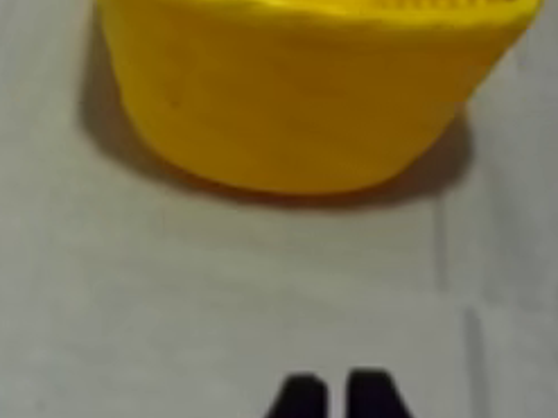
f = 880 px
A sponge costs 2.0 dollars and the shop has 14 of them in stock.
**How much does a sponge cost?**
A sponge costs 2.0 dollars.

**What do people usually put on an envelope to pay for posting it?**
A postage stamp

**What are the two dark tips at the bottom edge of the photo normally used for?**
Gripping and picking things up

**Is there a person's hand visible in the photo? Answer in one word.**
No

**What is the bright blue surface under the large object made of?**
The surface isn't bright blue; it is a pale greyish colour.

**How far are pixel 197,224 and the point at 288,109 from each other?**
Roughly 6.2 cm.

